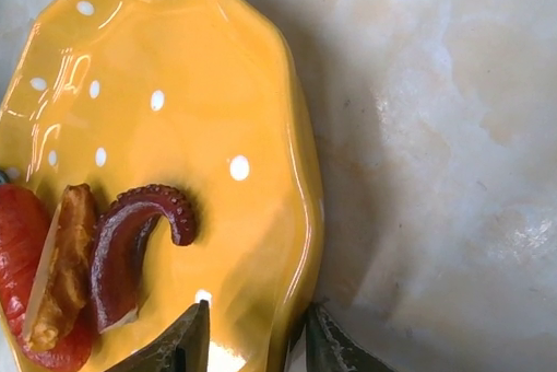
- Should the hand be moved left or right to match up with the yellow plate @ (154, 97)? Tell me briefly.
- Left, as far as I can tell.
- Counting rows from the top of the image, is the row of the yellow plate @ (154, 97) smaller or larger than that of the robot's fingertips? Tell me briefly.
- The row number is smaller for the yellow plate @ (154, 97).
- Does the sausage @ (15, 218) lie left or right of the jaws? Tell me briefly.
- Confirmed: left.
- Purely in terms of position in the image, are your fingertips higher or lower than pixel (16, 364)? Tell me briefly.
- The fingertips are higher in the image.
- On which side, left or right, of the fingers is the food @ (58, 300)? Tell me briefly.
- From what I can see, left.
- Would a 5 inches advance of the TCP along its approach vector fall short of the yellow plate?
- No
